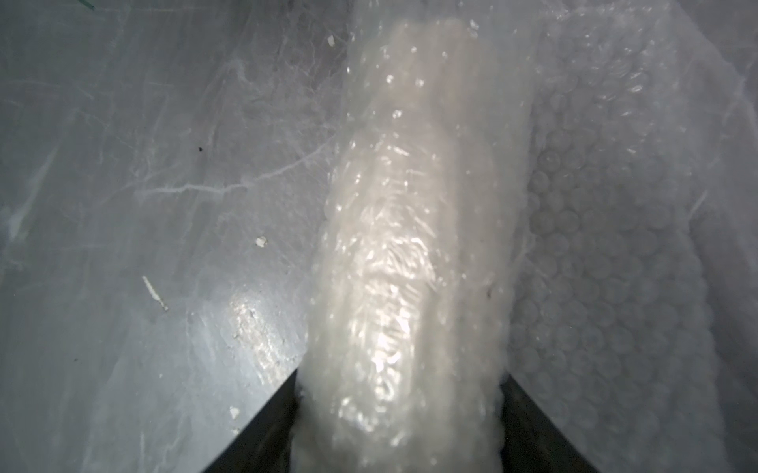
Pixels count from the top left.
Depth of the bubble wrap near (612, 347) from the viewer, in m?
roughly 0.121 m
